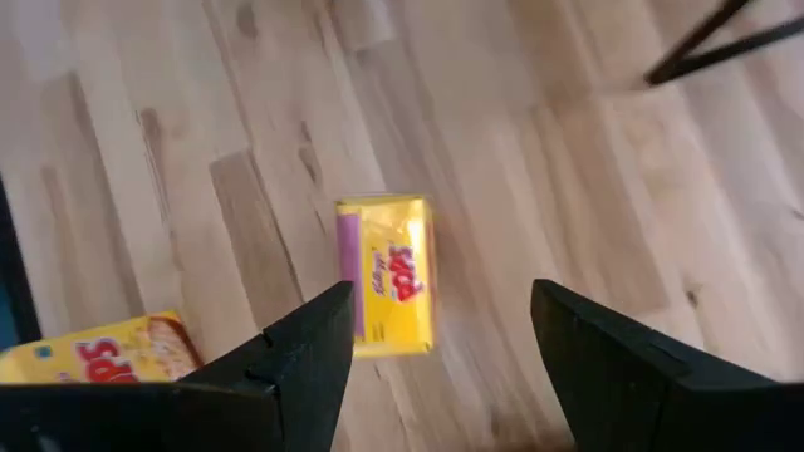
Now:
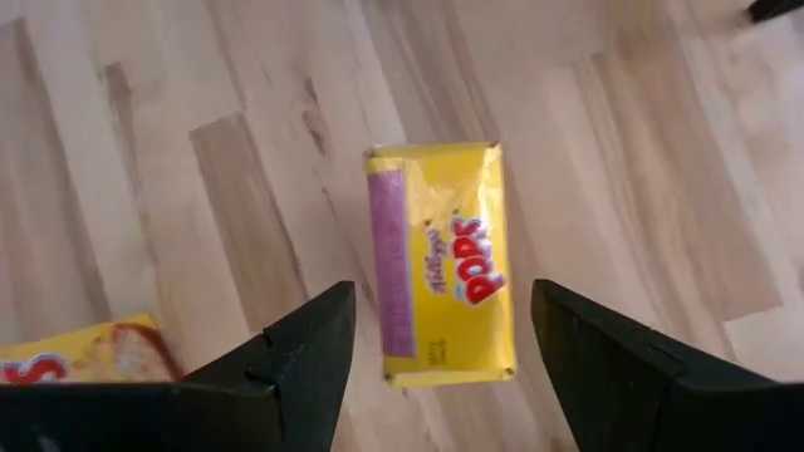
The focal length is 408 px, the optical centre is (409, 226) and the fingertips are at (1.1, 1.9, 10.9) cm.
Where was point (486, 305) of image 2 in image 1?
[410, 303]
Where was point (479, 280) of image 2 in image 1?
[406, 286]
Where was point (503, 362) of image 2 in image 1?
[423, 340]
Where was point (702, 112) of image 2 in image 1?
[612, 155]
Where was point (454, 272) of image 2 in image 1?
[390, 280]
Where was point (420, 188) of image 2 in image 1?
[369, 226]
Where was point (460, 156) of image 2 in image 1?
[396, 205]
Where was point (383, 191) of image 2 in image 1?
[345, 227]
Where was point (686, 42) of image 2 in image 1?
[601, 100]
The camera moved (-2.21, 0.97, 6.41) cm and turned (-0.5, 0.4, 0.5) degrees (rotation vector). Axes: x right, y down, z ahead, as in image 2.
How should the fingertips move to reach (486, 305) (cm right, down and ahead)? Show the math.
In image 1: (410, 303)
Lens distortion: small
With the camera's turn undone = (410, 303) rotated by (0.5, -0.4, -0.5) degrees = (408, 299)
Parallax in x = 408 - 486 = -78 px
Pixels from centre = 408 - 409 = -1 px
Depth = (focal length * move right - pixels from centre * move ahead) / parallax = (408 * (-2.21) - (-1) * 6.41) / (-78) = (-901.68 - (-6.41)) / (-78) = -895.27 / (-78) = 11.5 cm
Right of the camera = (x - centre x) * depth / focal length = (486 - 409) * 11.5 / 408 = 2.2 cm
Down from the camera = (y - centre y) * depth / focal length = (305 - 226) * 11.5 / 408 = 2.2 cm
Offset = (right, down, depth) - fingertips = (2.2, 2.2, 11.5) - (1.1, 1.9, 10.9) = (1.1, 0.3, 0.6) cm
If I closed now, would that point be between the fingertips? yes
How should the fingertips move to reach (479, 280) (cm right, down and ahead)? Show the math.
In image 1: (406, 286)
Lens distortion: small
With the camera's turn undone = (406, 286) rotated by (0.5, -0.4, -0.5) degrees = (404, 282)
Parallax in x = 404 - 479 = -75 px
Pixels from centre = 404 - 409 = -5 px
Depth = (focal length * move right - pixels from centre * move ahead) / parallax = (408 * (-2.21) - (-5) * 6.41) / (-75) = (-901.68 - (-32.05)) / (-75) = -869.63 / (-75) = 11.6 cm
Right of the camera = (x - centre x) * depth / focal length = (479 - 409) * 11.6 / 408 = 2.0 cm
Down from the camera = (y - centre y) * depth / focal length = (280 - 226) * 11.6 / 408 = 1.5 cm
Offset = (right, down, depth) - fingertips = (2.0, 1.5, 11.6) - (1.1, 1.9, 10.9) = (0.9, -0.4, 0.7) cm
If I closed now, would that point be between the fingertips? maybe
